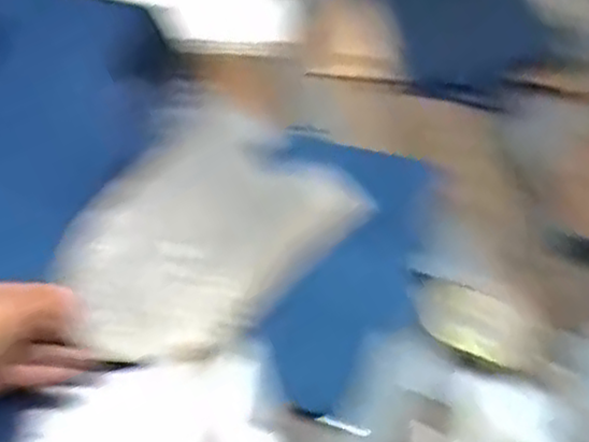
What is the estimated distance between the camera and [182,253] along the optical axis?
0.617m

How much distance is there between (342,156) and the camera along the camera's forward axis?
27.85 inches

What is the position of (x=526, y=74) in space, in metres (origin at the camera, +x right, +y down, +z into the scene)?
(0.236, -0.150, 0.840)

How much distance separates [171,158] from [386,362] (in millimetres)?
241

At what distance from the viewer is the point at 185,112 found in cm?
71.4

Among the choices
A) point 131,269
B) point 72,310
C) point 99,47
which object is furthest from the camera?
point 99,47

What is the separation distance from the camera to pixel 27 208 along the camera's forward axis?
2.312ft

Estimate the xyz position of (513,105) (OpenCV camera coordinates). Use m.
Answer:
(0.221, -0.117, 0.830)

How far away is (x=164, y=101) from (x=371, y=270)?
0.779ft

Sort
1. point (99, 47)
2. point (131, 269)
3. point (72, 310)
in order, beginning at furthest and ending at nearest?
point (99, 47)
point (131, 269)
point (72, 310)

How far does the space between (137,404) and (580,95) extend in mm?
563

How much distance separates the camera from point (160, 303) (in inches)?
23.47

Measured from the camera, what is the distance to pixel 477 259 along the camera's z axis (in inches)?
27.35

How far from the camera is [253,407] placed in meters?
0.593

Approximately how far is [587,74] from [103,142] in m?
0.509

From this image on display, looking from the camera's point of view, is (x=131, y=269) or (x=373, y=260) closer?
(x=131, y=269)

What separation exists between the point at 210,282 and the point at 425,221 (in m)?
0.202

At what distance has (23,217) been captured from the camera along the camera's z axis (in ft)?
2.326

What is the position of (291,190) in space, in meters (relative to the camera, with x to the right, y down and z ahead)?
(-0.003, -0.026, 0.672)

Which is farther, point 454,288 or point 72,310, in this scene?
point 454,288

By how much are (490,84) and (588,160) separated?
12.3 centimetres

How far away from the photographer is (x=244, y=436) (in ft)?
1.912

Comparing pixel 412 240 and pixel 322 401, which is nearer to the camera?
pixel 322 401
